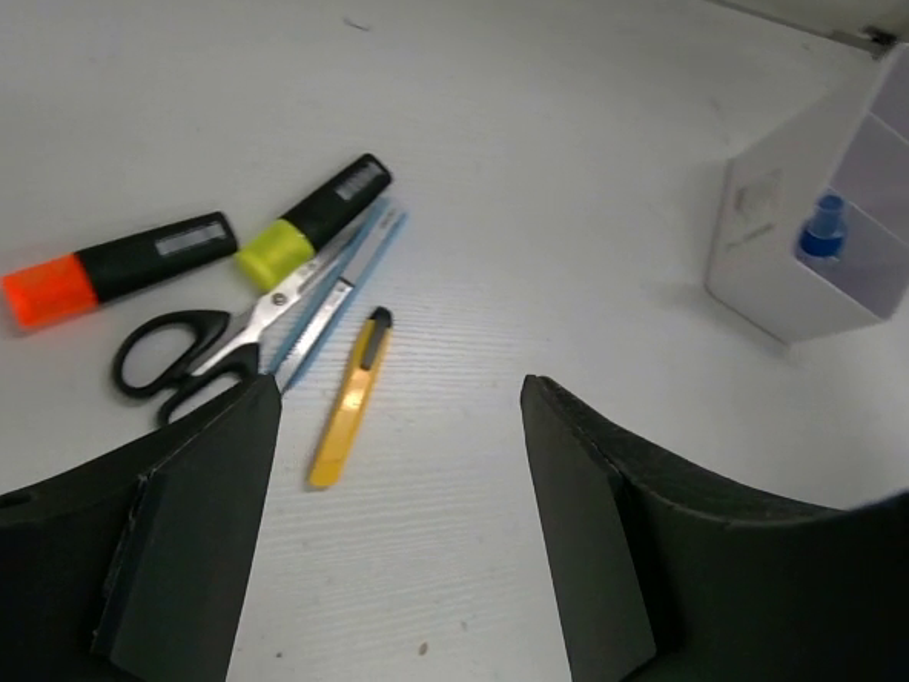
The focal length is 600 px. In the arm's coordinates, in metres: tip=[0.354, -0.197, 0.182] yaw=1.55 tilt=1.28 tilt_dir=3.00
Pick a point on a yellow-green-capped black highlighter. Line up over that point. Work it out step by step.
Yellow-green-capped black highlighter: at (289, 243)
Spot straight below the gripper: (282, 469)
Gap right in the image ≈ -0.009 m
Gap up in the image ≈ 0.112 m
Image right, in the arm's axes = (cos(yaw), sin(yaw)) = (cos(1.55), sin(1.55)) = (0.021, 1.000)
Image up, in the arm's axes = (-sin(yaw), cos(yaw)) = (-1.000, 0.021)
Move = gap right × image right + gap up × image up = -0.009 × (0.021, 1.000) + 0.112 × (-1.000, 0.021) = (-0.112, -0.007) m
New position = tip + move = (0.354, -0.197) + (-0.112, -0.007) = (0.242, -0.204) m
Distance to move = √((-0.112)² + (-0.007)²) = 0.112 m
Lined up before the move (within 0.02 m)? 0.112 ≥ 0.02, so no
